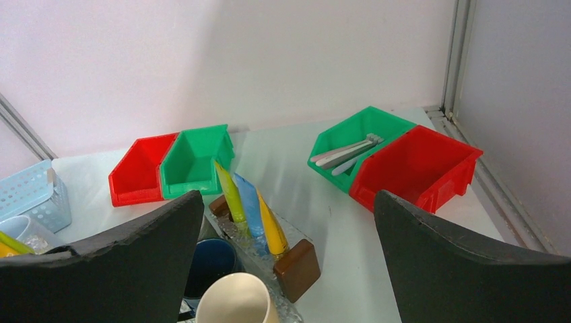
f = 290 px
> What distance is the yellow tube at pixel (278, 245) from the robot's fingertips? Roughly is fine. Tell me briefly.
My estimate: 24 cm.
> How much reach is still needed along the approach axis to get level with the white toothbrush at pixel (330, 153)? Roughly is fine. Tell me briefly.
About 29 cm.
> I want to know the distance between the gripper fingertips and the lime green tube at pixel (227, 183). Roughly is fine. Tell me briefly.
27 cm.
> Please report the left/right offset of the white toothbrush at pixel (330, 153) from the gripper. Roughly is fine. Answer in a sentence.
That's 8 cm right.
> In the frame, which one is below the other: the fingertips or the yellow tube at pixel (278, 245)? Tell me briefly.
In the frame, the yellow tube at pixel (278, 245) is below the fingertips.
